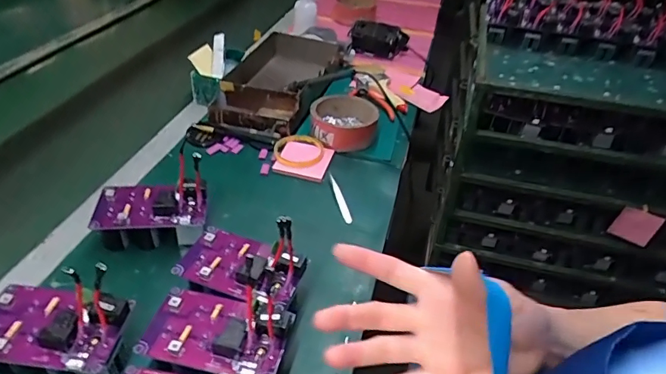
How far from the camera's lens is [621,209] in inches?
42.97

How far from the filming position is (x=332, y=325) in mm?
258

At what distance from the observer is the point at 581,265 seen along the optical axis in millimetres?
1211

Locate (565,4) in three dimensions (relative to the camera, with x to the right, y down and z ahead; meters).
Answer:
(0.639, -0.501, 1.275)

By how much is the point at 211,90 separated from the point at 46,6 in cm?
107.7

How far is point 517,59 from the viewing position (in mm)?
1120

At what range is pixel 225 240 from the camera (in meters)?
0.56

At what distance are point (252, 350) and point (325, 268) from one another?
17.5cm

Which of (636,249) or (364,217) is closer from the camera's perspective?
(364,217)

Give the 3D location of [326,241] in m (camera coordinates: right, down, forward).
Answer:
(-0.009, 0.077, 0.654)

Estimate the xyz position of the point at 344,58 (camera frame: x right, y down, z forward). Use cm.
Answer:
(2.5, -29.5, 106.5)

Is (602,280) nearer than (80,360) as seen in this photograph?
No

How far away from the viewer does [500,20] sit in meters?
1.17

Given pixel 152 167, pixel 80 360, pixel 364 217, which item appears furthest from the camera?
pixel 152 167

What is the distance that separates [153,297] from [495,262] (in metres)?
0.95

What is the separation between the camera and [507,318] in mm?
251

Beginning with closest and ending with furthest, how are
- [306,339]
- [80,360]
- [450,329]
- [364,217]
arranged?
1. [450,329]
2. [80,360]
3. [306,339]
4. [364,217]

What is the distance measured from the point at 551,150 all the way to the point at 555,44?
1.007ft

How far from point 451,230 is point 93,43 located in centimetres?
119.8

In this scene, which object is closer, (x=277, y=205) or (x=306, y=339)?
(x=306, y=339)

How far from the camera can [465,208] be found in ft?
3.94

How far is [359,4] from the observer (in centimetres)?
135.2

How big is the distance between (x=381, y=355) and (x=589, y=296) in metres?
1.22
